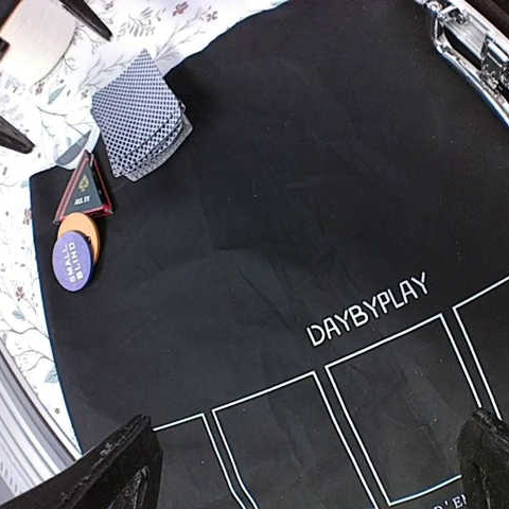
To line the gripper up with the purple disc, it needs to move 7.1 inches left.
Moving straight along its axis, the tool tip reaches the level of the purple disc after 6.0 inches.
